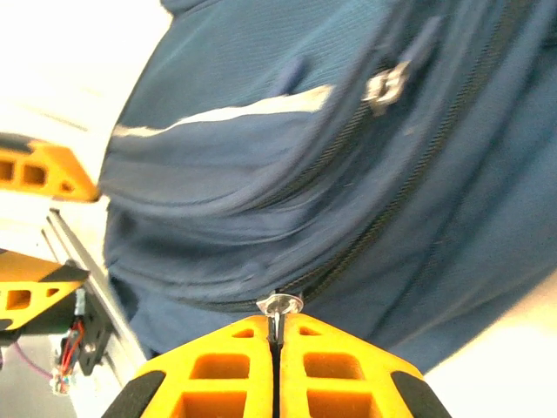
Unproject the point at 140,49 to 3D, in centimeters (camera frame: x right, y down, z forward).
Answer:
(-22.1, -25.7, 55.4)

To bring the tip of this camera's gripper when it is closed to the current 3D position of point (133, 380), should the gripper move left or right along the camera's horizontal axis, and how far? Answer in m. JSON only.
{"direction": "left", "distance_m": 0.026}

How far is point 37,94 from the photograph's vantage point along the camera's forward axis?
0.62 metres

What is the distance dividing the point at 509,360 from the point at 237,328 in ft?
0.46

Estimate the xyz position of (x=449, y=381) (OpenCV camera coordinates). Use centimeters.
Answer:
(8.4, 8.5, 16.5)

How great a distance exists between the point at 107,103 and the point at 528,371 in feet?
2.18

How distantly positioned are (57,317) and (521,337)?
0.48m

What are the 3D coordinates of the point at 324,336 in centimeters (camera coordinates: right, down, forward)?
(1.1, 2.9, 7.7)

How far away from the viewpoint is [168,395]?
0.183 feet

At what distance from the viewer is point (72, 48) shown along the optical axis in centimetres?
63.1

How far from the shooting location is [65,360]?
1.407 ft

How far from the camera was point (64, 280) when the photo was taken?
0.19 m

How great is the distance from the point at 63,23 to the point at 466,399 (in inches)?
30.53

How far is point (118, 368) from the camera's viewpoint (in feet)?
1.23

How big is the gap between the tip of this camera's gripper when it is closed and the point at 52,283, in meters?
0.15

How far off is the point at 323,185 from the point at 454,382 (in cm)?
12.8

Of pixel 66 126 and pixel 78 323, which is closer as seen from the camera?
pixel 78 323

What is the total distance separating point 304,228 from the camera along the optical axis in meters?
0.11

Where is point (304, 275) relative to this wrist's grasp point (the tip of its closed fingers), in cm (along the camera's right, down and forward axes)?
(0.8, -1.3, 1.2)

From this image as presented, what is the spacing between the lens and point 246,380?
2.38 inches

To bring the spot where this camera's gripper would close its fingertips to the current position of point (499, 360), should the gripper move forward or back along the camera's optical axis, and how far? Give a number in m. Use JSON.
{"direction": "forward", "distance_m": 0.060}

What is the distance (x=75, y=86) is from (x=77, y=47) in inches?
2.78

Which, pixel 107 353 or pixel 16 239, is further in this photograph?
pixel 16 239

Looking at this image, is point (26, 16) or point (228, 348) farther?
point (26, 16)

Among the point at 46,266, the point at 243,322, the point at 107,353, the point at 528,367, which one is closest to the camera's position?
the point at 243,322

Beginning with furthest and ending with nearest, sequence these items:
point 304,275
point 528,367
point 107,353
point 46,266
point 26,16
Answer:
point 26,16, point 107,353, point 46,266, point 528,367, point 304,275

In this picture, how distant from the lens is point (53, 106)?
642 millimetres
